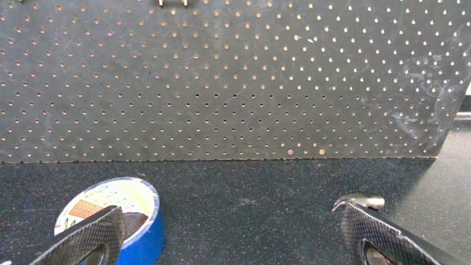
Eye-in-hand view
| pegboard pixel | (235, 81) |
